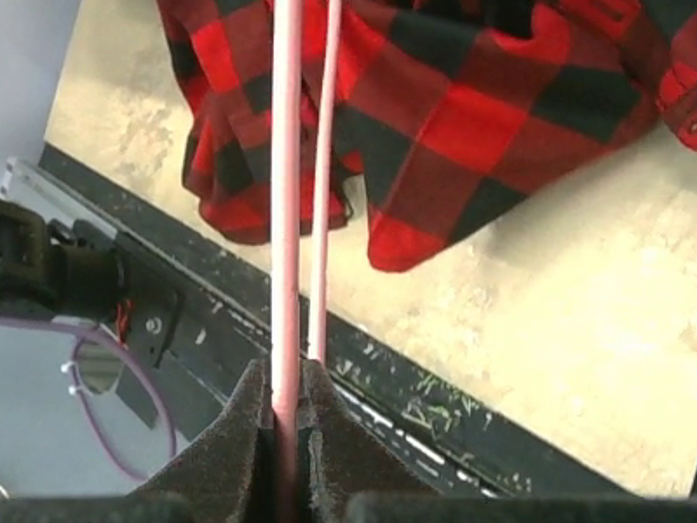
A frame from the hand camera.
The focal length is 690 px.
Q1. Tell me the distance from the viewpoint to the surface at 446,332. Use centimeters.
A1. 39.9

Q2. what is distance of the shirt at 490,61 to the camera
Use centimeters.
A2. 31.6

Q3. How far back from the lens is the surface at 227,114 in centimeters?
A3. 42.1

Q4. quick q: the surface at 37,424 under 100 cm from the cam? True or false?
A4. true

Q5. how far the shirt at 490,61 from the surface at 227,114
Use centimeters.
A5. 17.4

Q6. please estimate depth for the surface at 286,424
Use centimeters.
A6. 10.3

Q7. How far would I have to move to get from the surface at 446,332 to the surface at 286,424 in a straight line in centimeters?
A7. 30.4

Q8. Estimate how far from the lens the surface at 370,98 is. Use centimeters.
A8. 33.4

